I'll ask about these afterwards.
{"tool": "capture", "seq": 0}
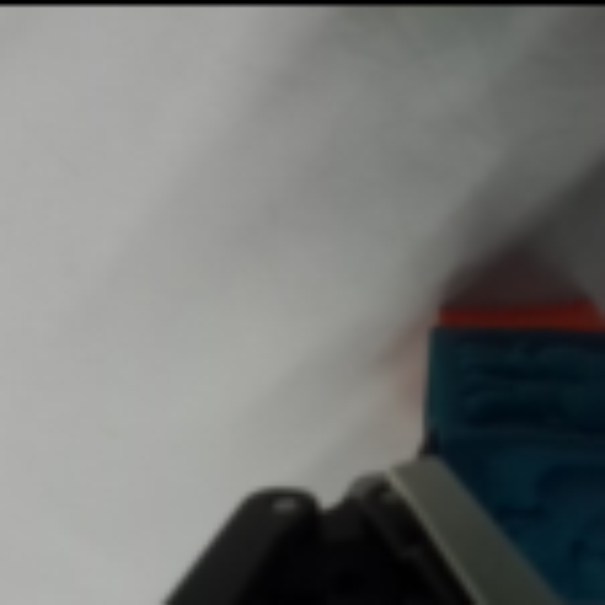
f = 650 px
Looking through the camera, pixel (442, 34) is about 7.8 inches away.
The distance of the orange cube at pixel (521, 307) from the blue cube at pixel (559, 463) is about 4.1 inches.
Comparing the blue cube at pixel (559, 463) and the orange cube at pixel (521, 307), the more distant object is the orange cube.
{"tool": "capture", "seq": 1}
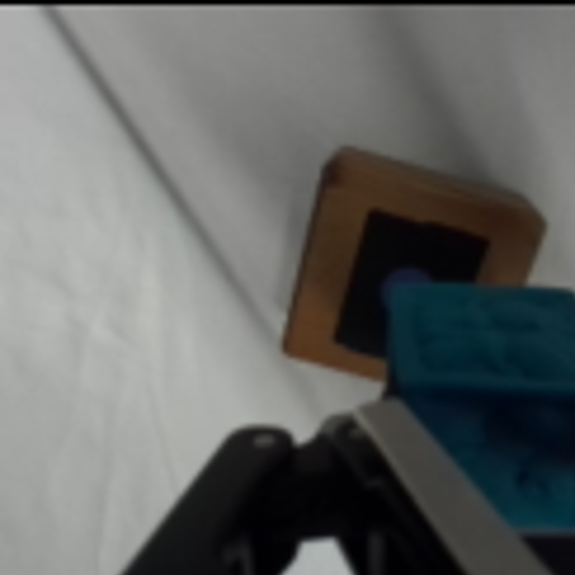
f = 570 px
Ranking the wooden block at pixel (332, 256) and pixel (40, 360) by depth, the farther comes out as pixel (40, 360).
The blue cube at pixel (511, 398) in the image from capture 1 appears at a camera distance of 4.6 inches.
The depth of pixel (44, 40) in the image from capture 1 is 10.4 inches.
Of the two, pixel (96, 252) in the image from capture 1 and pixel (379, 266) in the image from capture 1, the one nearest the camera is pixel (379, 266) in the image from capture 1.
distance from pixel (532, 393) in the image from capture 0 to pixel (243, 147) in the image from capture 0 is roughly 5.2 inches
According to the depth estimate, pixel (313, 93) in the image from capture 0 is 8.3 inches from the camera.
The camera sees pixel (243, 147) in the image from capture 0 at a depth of 8.7 inches.
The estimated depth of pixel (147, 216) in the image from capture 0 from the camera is 9.3 inches.
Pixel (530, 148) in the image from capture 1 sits 9.1 inches from the camera.
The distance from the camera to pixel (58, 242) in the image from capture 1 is 11.7 inches.
